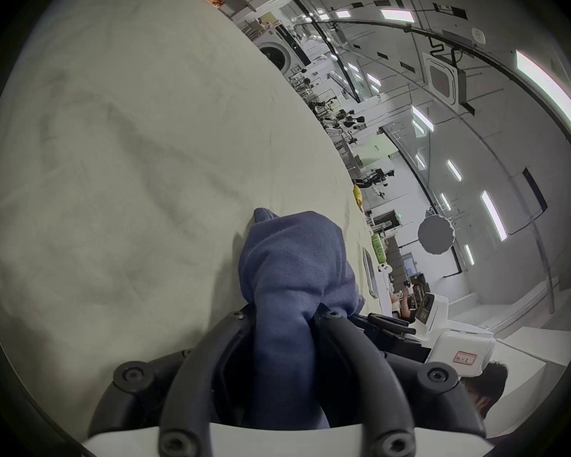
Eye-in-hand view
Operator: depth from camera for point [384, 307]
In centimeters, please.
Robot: I'd estimate 51.5 centimeters.
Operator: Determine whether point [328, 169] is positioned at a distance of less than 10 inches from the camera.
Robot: No.
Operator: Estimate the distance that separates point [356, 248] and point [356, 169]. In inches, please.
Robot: About 215.4 inches, straight-line.
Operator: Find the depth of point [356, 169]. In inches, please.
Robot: Estimated at 203.5 inches.
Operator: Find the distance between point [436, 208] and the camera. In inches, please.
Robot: 292.9 inches from the camera.
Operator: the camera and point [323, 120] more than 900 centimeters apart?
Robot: No.
